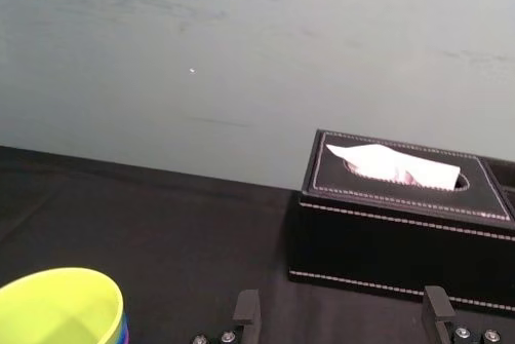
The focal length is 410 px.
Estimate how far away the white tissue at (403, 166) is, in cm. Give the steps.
Actual span: about 11.2 cm
Edges: (331, 152), (457, 177)
Apparent span = sqrt((457 - 331)^2 + (177 - 152)^2) = 128 px
Distance = focal length * actual span / apparent span = 410 * 11.2 / 128 = 35.9 cm
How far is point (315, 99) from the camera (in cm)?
70.3
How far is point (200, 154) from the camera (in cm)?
78.0
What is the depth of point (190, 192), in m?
0.458
